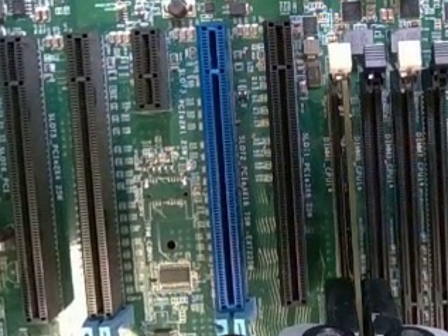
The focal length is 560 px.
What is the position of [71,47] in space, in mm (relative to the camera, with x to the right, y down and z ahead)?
(-46, -37, 179)

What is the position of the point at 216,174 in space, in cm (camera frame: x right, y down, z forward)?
(-0.2, 0.2, 17.6)

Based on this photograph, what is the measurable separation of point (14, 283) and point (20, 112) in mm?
58

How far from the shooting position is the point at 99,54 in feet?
0.600

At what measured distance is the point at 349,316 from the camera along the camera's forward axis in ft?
0.420

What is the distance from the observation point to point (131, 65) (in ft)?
0.608

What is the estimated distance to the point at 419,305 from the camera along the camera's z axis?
0.177 metres

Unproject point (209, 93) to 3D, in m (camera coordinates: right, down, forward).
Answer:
(-0.004, -0.023, 0.175)

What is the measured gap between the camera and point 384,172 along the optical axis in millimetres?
176

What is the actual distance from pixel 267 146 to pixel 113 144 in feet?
0.165

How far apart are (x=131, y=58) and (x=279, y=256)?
0.261ft

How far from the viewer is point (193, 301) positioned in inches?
7.50

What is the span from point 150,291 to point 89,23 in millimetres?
90

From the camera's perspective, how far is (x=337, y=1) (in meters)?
0.174

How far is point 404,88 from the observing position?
0.555 ft

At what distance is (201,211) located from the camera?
0.187 meters

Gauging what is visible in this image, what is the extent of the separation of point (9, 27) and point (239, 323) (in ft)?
0.392

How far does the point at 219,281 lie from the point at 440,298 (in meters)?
0.072
